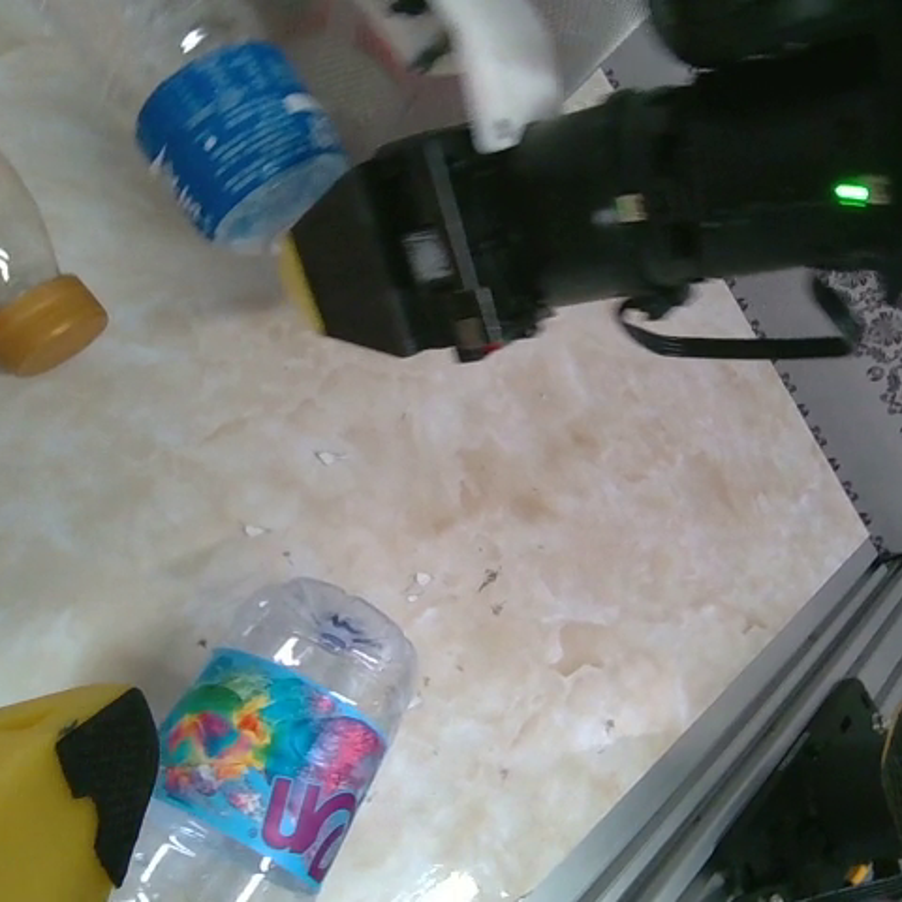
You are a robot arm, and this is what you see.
With depth held fixed, what translation aligns the gripper with the bright-labelled bottle at 273,743? Tell me briefly.
Shift it 72 mm to the left and 99 mm down.
what's the forward distance to the bright-labelled bottle at 273,743 from the fingertips along the gripper's pointing direction
Tell me briefly.
About 88 mm, forward only.
